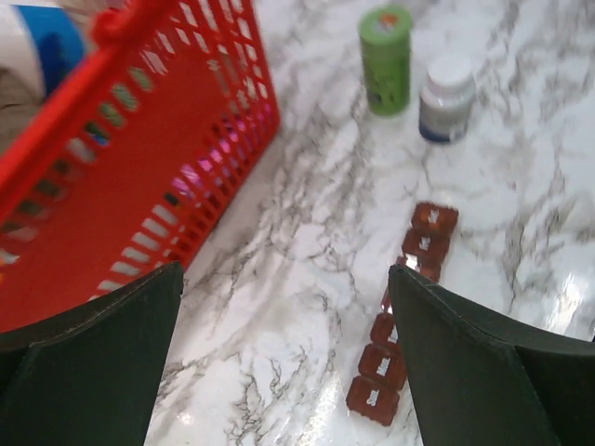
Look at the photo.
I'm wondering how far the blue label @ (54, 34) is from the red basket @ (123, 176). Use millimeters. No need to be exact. 168 millimetres
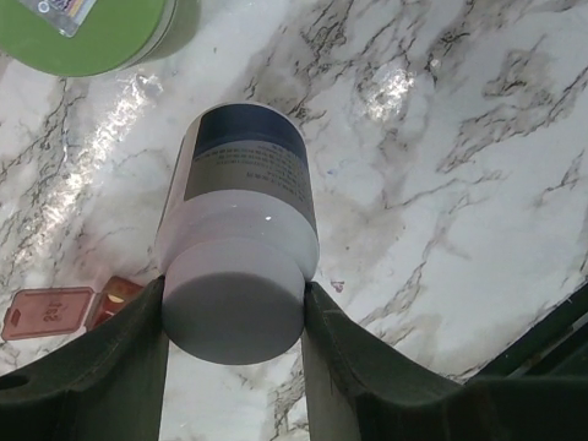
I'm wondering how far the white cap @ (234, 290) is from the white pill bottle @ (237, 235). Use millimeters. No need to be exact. 15 millimetres
